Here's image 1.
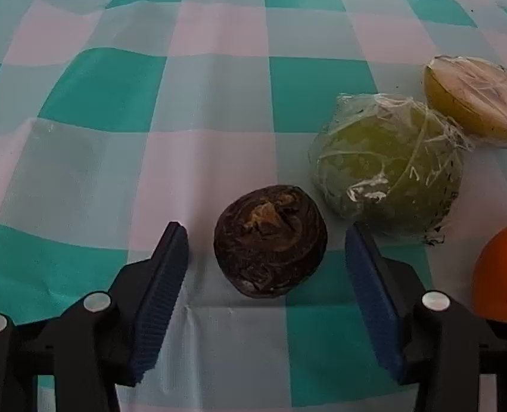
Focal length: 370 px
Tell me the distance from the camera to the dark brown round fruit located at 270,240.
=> approximately 11.2cm
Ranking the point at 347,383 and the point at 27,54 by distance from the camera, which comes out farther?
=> the point at 27,54
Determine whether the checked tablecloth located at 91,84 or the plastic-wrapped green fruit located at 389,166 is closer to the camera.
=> the plastic-wrapped green fruit
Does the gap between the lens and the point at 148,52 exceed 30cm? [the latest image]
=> no
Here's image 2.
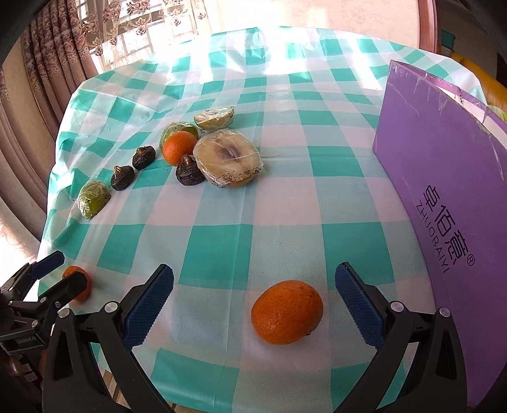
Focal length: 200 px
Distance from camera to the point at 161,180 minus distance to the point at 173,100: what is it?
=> approximately -20.2cm
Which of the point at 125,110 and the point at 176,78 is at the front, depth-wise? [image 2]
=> the point at 125,110
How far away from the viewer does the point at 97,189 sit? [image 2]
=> approximately 20.4cm
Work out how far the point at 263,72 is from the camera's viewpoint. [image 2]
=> approximately 43.1cm
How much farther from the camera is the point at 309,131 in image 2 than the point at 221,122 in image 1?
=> 8.1cm
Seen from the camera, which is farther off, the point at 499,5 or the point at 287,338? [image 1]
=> the point at 499,5
